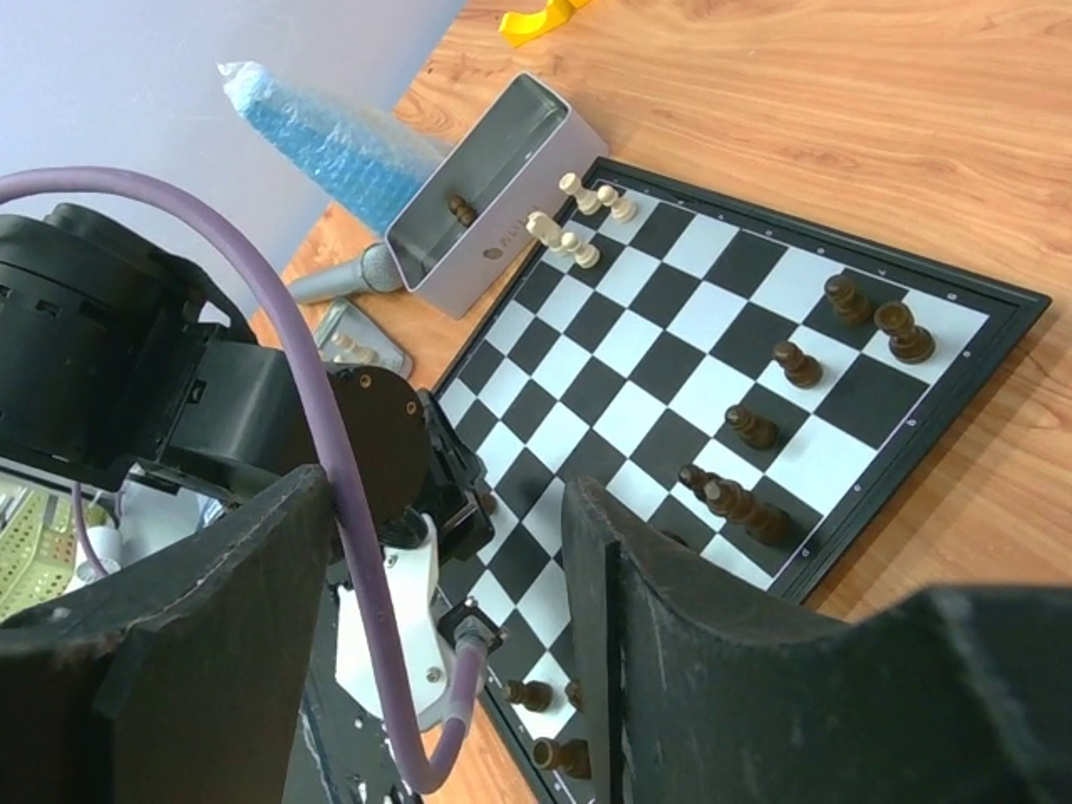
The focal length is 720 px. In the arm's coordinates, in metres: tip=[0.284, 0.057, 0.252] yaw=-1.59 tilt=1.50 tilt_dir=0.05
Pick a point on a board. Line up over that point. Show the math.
Board: pixel (618, 347)
Going straight down, the gripper lands at: (838, 684)
Error right in the picture ≈ -0.069 m
Error up in the picture ≈ 0.203 m
Picture right, in the arm's axes = (cos(yaw), sin(yaw)) = (cos(-1.59), sin(-1.59)) = (-0.019, -1.000)
Picture up, in the arm's axes = (-sin(yaw), cos(yaw)) = (1.000, -0.019)
Move = error right × picture right + error up × picture up = -0.069 × (-0.019, -1.000) + 0.203 × (1.000, -0.019) = (0.204, 0.065) m
New position = tip + move = (0.284, 0.057) + (0.204, 0.065) = (0.488, 0.122) m
Length of the move = √(0.204² + 0.065²) = 0.214 m
Lined up already (within 0.02 m)? 0.214 ≥ 0.02, so no
